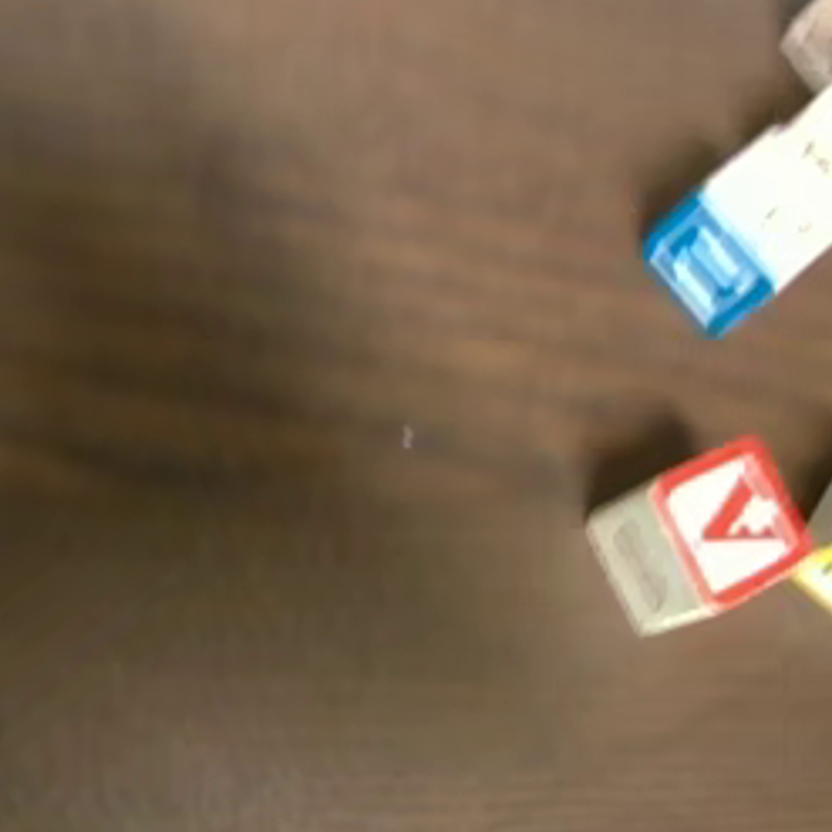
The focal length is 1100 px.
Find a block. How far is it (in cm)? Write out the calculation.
Location: (695, 544)
Endpoints: (615, 582), (787, 496)
Size in pixels = √((787 − 615)² + (582 − 496)²) = 192 px
Actual size ≈ 4.1 cm
Depth = focal length × actual size / size in pixels = 1100 × 4.1 / 192 = 23.5 cm
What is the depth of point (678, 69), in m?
0.30
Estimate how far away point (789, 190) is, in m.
0.26
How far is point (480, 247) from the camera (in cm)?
26.2
